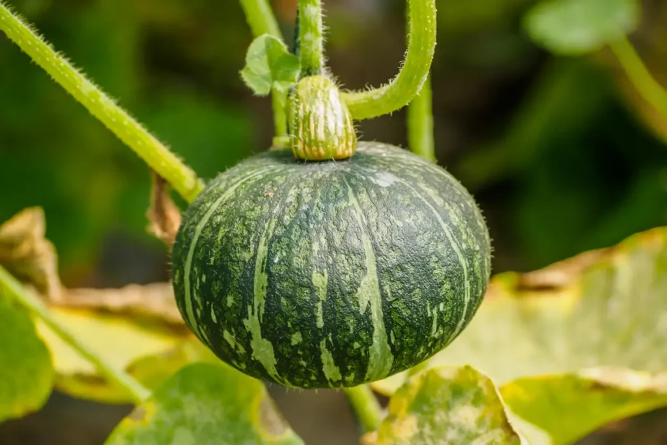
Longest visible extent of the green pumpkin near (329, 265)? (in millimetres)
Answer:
155 mm
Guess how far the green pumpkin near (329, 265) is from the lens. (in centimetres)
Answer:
52.6 cm
